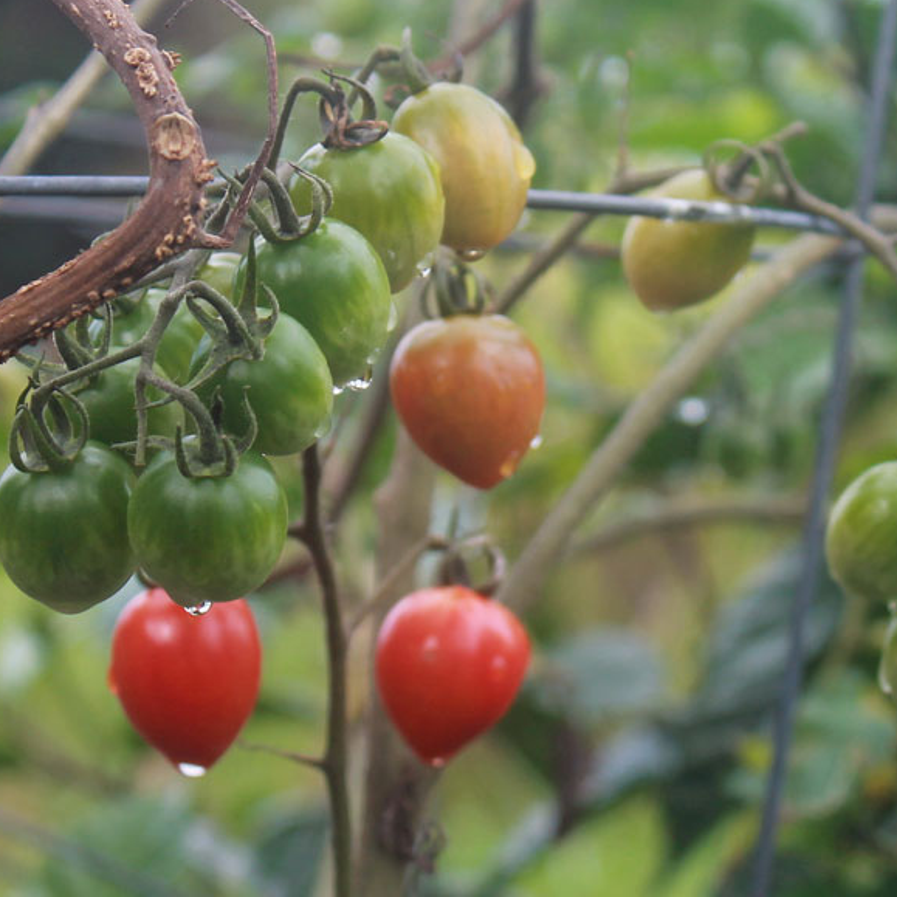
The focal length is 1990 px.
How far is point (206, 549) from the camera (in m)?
0.324
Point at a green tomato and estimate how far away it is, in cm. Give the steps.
Location: (65, 529)
Edges: (48, 606), (87, 442)
Apparent size = √((87 − 48)² + (606 − 442)²) = 169 px
Physical size ≈ 2.9 cm
Depth = focal length × physical size / apparent size = 1990 × 2.9 / 169 = 34.1 cm
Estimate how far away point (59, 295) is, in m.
0.314
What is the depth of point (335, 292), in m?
0.337
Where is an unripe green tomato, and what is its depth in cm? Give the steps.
Location: (471, 161)
Edges: (439, 82), (501, 240)
Apparent size = √((501 − 439)² + (240 − 82)²) = 170 px
Physical size ≈ 3.2 cm
Depth = focal length × physical size / apparent size = 1990 × 3.2 / 170 = 37.5 cm
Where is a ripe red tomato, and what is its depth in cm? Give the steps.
Location: (186, 676)
Edges: (163, 591), (208, 766)
Apparent size = √((208 − 163)² + (766 − 591)²) = 181 px
Physical size ≈ 3.7 cm
Depth = focal length × physical size / apparent size = 1990 × 3.7 / 181 = 40.7 cm
